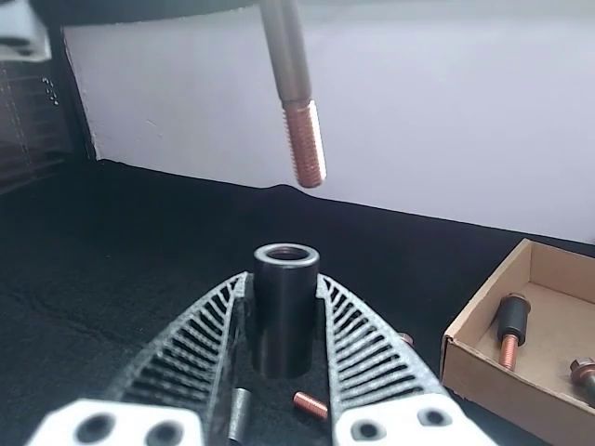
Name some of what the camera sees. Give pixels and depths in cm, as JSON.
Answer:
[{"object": "small grey cylinder", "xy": [241, 414], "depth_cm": 25.0}, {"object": "black sleeve", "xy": [284, 310], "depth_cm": 12.5}, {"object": "loose bolt", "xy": [311, 402], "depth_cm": 26.4}]

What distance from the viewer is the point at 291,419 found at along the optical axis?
259mm

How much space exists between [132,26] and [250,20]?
0.649 feet

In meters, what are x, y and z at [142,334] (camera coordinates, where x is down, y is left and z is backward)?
(0.088, 0.131, -0.335)

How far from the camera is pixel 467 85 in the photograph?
1.367 ft

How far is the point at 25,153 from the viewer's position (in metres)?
0.668

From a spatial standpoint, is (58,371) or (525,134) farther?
(525,134)

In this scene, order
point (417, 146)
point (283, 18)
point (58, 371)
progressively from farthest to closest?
point (417, 146), point (58, 371), point (283, 18)

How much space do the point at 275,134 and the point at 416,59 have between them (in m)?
0.203

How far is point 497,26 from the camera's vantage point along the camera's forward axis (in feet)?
1.254

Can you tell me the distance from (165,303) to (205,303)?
10.81 inches

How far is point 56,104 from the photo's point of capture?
2.274 ft

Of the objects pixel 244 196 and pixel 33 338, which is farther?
pixel 244 196

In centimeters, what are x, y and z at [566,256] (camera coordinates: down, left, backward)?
(2.7, -20.9, -33.8)

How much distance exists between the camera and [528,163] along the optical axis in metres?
0.422

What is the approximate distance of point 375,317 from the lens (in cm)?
11.0

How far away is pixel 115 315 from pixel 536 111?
42.4 centimetres

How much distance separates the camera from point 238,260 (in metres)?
0.426
